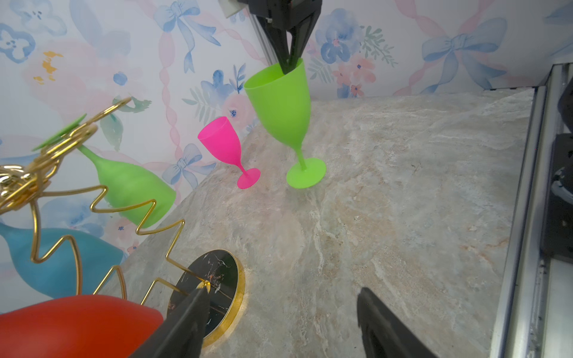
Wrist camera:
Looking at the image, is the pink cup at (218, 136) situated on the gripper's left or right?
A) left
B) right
A)

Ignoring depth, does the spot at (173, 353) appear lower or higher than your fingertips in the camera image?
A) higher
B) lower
B)

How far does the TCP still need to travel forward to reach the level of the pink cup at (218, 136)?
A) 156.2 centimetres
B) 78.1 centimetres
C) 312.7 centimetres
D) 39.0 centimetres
D)

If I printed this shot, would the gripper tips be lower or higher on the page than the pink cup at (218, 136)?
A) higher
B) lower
B)

